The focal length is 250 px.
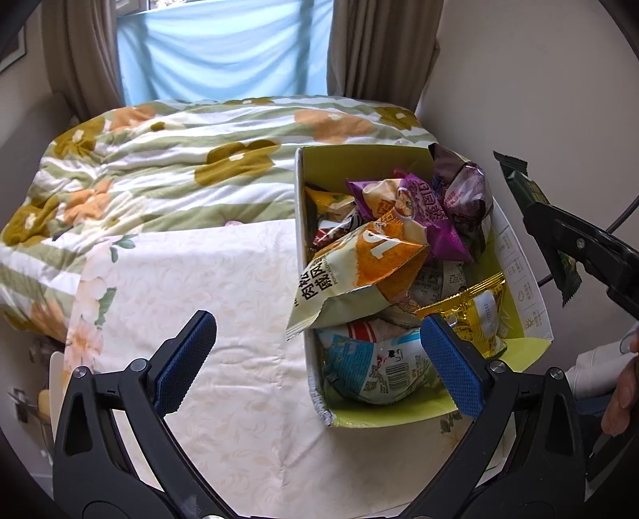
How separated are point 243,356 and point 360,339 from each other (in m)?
0.16

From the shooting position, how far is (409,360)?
0.520 feet

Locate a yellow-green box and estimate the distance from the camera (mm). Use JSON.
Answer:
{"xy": [526, 295], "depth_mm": 194}

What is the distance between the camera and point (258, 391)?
238 millimetres

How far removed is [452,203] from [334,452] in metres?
0.31

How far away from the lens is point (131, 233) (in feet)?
1.81

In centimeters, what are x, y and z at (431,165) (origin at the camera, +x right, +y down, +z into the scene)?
(16.9, -12.1, 32.9)

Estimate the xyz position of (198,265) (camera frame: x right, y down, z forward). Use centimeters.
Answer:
(-17.5, 2.9, 32.6)

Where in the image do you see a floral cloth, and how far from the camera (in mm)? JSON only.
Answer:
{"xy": [224, 319], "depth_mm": 284}

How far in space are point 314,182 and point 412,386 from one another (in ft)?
0.88

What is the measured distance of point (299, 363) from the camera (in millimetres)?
263

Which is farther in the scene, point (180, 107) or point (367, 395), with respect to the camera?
point (180, 107)

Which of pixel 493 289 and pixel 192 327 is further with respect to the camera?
pixel 493 289

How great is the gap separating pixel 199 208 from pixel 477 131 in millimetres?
1039

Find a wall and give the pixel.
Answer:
(538,80)

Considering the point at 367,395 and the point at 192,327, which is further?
the point at 367,395

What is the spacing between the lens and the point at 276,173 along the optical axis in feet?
2.28

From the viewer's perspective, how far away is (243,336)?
275 mm

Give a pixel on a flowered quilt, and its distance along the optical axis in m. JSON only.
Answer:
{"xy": [179, 159], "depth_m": 0.722}

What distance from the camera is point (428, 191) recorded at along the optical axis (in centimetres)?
24.5

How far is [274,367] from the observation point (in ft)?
0.84
